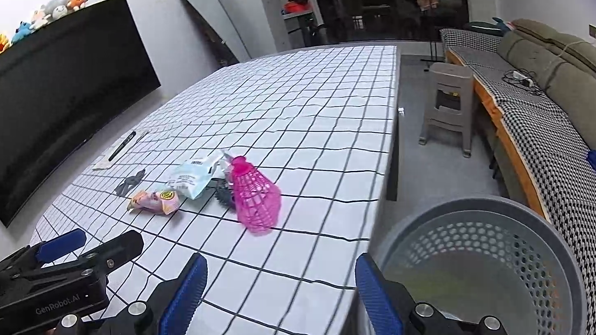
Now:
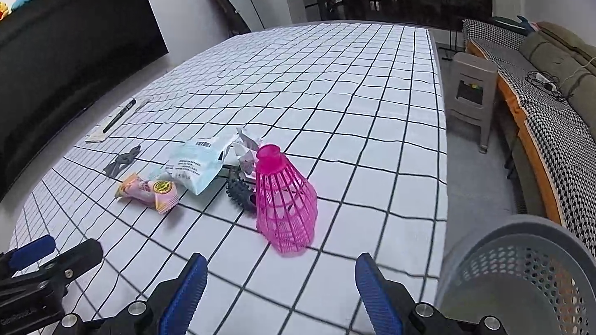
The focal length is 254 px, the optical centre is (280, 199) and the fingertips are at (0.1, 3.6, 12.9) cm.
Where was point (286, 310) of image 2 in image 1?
[256, 270]
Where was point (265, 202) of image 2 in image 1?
[239, 197]
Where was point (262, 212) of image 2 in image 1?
[238, 204]
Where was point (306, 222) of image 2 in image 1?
[269, 209]
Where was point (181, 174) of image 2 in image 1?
[181, 185]
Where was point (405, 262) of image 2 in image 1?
[344, 231]
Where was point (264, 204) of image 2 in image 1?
[239, 199]
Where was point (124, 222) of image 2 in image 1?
[136, 227]
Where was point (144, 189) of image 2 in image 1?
[153, 199]
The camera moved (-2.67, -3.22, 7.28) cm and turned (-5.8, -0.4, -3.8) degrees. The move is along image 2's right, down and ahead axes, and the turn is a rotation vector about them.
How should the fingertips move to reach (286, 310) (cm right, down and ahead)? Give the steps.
Same point in image 1: (256, 270)
Lens distortion: small
Corrected for the turn = (256, 270) rotated by (5.8, 0.4, 3.8) degrees = (255, 241)
Parallax in y = 241 − 310 = -69 px
Pixels from centre = 241 − 199 = 42 px
Depth = (focal length × move down − pixels from centre × move ahead) / parallax = (254 × (-3.22) − 42 × 7.28) / (-69) = (-817.88 − 305.76) / (-69) = -1123.64 / (-69) = 16.3 cm
Right of the camera ≈ 0.4 cm
Down from the camera ≈ 7.6 cm
Offset = (right, down, depth) − fingertips = (0.4, 7.6, 16.3) − (0.1, 3.6, 12.9) = (0.3, 4.0, 3.4) cm
Would closing now pinch that exact spot? no
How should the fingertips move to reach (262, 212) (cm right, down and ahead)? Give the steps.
Same point in image 1: (238, 204)
Lens distortion: small
Corrected for the turn = (238, 204) rotated by (5.8, 0.4, 3.8) degrees = (240, 176)
Parallax in y = 176 − 212 = -36 px
Pixels from centre = 176 − 199 = -23 px
Depth = (focal length × move down − pixels from centre × move ahead) / parallax = (254 × (-3.22) − (-23) × 7.28) / (-36) = (-817.88 − (-167.44)) / (-36) = -650.44 / (-36) = 18.1 cm
Right of the camera = (x − centre x) × depth / focal length = (262 − 280) × 18.1 / 254 = -1.3 cm
Down from the camera = (y − centre y) × depth / focal length = (212 − 199) × 18.1 / 254 = 0.9 cm
Offset = (right, down, depth) − fingertips = (-1.3, 0.9, 18.1) − (0.1, 3.6, 12.9) = (-1.4, -2.7, 5.2) cm
Would closing now pinch that exact spot? no
